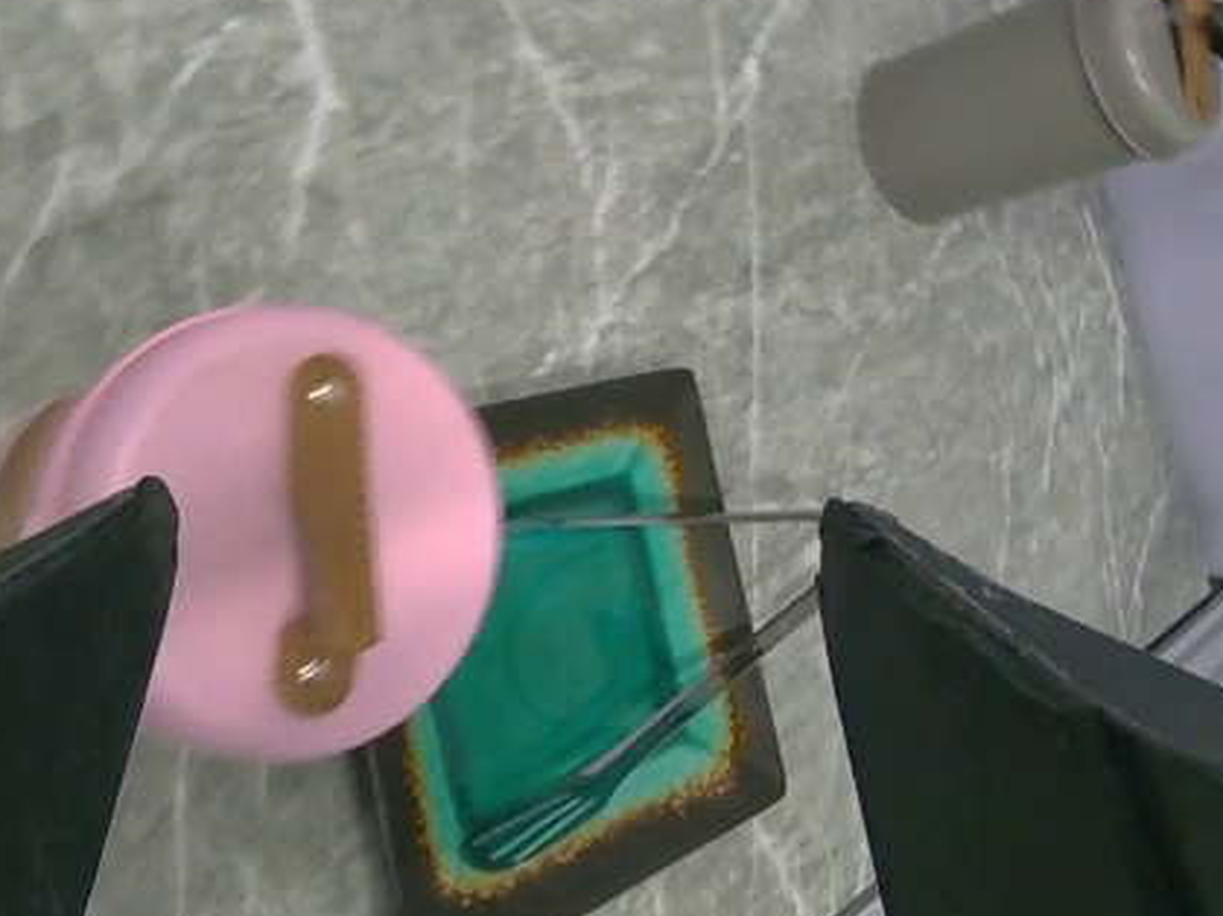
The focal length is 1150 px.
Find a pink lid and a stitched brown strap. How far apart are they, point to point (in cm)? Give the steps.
Pink lid: pixel (188, 412), depth ≈ 24.8 cm
Stitched brown strap: pixel (340, 622), depth ≈ 25.3 cm
Difference across the image ≈ 5.7 cm
Depth difference = 25.3 - 24.8 = 0.5 cm
Distance = √(difference across the image² + depth difference²) = √(5.7² + 0.5²) = 5.7 cm
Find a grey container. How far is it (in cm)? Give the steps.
Position in the image: (1058, 91)
Opposite edges: (867, 159), (1174, 47)
Size in the image = √((1174 - 867)² + (159 - 47)²) = 327 px
Physical size ≈ 16.8 cm
Depth = focal length · physical size / size in the image = 1150 · 16.8 / 327 = 59.1 cm
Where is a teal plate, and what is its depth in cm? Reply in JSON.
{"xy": [605, 616], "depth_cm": 50.1}
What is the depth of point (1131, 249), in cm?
86.3
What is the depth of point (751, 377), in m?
0.59
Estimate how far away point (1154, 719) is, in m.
0.08
